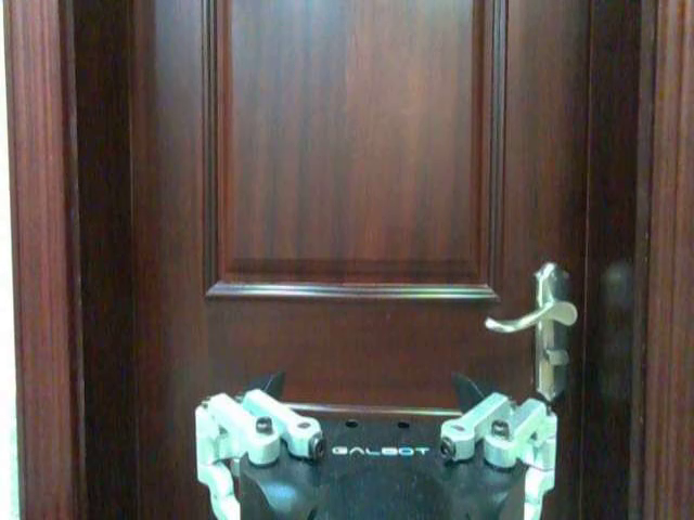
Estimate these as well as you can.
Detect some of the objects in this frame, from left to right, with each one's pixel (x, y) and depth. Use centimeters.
1. brown wooden door: [338, 196]; 52.0 cm
2. silver door handle: [552, 316]; 45.4 cm

